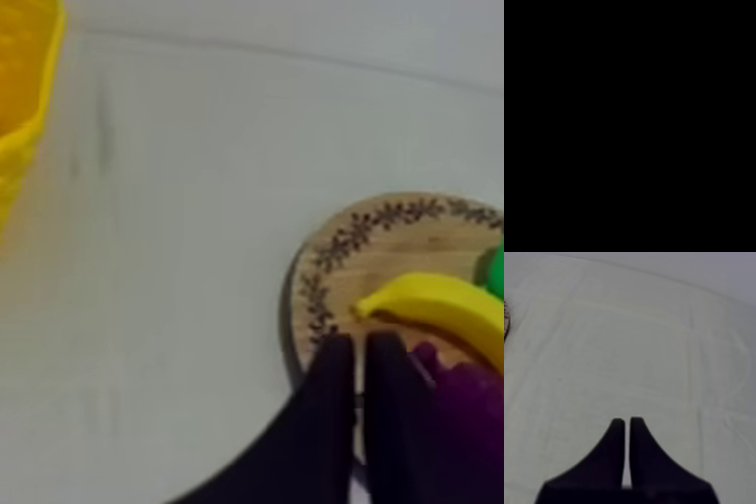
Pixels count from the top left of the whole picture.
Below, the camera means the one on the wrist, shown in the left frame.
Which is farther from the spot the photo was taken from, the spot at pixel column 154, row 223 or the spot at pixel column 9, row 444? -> spot at pixel column 154, row 223
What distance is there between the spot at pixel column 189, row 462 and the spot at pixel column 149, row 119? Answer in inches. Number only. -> 13.1
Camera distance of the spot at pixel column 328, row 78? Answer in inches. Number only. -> 29.0
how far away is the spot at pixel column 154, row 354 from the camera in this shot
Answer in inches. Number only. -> 16.7
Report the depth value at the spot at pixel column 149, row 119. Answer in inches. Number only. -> 23.7
